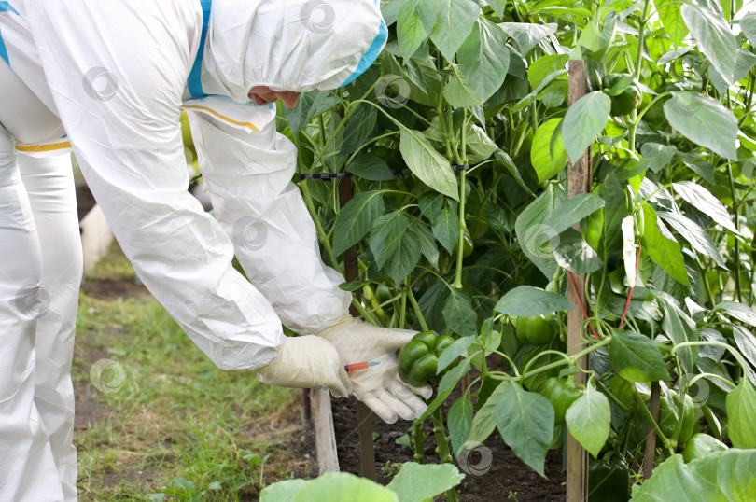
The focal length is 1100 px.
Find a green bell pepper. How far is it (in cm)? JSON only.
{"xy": [422, 357], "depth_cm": 165.6}
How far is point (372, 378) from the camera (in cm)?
178.8
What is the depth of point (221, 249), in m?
1.659
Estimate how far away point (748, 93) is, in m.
2.012
